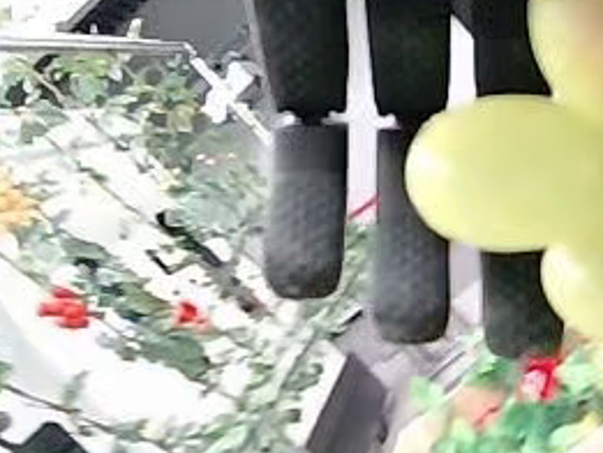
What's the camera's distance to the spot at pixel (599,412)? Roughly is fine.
0.76 m from the camera.
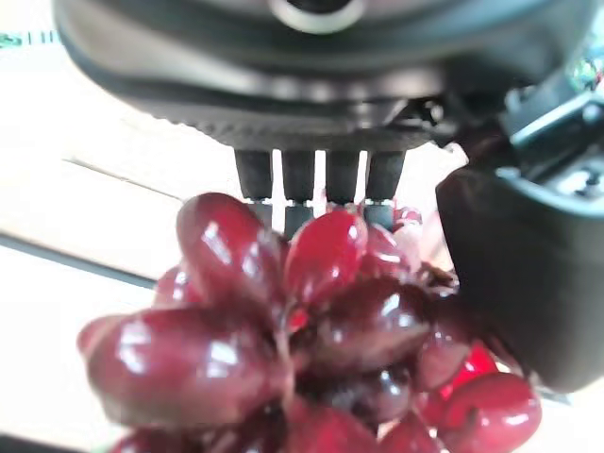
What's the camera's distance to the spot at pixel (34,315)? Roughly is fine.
0.11 m from the camera.
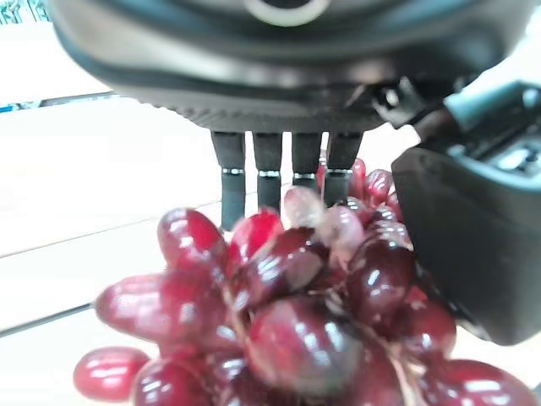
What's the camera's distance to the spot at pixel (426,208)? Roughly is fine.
0.07 m from the camera.
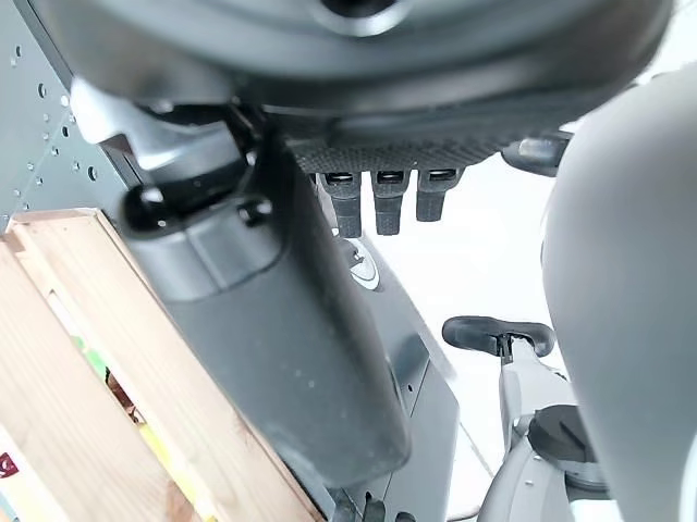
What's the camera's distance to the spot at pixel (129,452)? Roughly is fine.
0.24 m from the camera.
